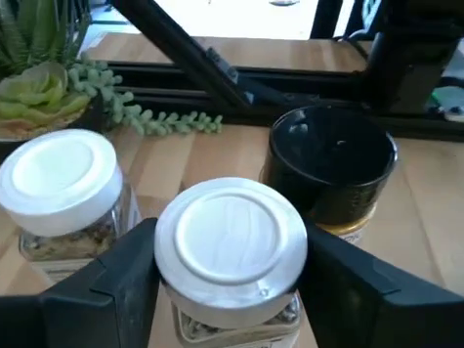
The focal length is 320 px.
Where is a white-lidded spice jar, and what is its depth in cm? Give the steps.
Position in the image: (231, 249)
Opposite edges: (157, 264), (303, 264)
Span in pixels = 303 − 157 = 146 px
Physical span ≈ 3.7 cm
Distance = focal length × physical span / span in pixels = 320 × 3.7 / 146 = 8.1 cm
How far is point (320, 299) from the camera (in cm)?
8.1
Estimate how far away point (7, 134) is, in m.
0.207
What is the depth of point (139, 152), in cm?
27.9
